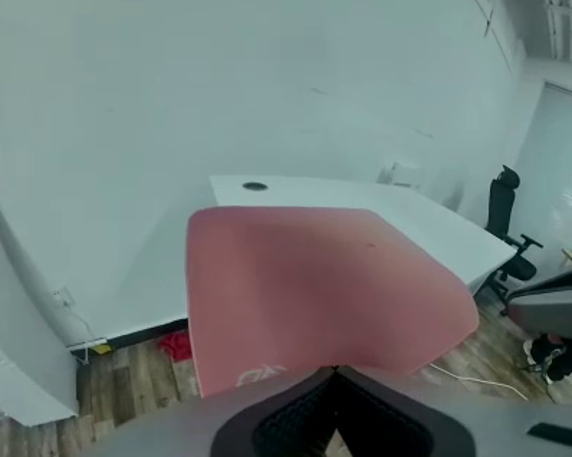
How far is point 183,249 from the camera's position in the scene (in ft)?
2.65

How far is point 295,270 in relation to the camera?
292 millimetres

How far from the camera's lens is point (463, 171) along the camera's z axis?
5.082 feet

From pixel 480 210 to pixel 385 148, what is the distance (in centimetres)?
235.9

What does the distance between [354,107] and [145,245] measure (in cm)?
96.2

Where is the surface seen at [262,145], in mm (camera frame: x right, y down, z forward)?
(-88, -293, 774)

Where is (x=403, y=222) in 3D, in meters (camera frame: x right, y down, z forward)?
(0.309, -0.025, 0.527)

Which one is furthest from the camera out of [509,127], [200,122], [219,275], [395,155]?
[509,127]

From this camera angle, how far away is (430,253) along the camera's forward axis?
0.39 m

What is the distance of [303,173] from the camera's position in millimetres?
902

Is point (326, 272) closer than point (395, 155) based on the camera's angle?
Yes

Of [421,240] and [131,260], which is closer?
[421,240]

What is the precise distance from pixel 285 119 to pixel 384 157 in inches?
23.35

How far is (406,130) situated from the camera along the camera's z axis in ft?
3.38

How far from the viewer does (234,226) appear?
38.4cm

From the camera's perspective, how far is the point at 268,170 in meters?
0.83

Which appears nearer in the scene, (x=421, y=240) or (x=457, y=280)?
(x=457, y=280)

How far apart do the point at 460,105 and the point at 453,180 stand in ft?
2.15

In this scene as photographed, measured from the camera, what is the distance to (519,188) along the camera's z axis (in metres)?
1.62

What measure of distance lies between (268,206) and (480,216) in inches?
126.51

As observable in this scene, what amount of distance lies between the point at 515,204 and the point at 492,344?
1.79 metres

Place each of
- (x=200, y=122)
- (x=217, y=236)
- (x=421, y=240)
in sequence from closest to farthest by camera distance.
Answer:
(x=217, y=236) < (x=421, y=240) < (x=200, y=122)

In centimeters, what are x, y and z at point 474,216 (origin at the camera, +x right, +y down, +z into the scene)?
(242.5, -25.1, 219.5)
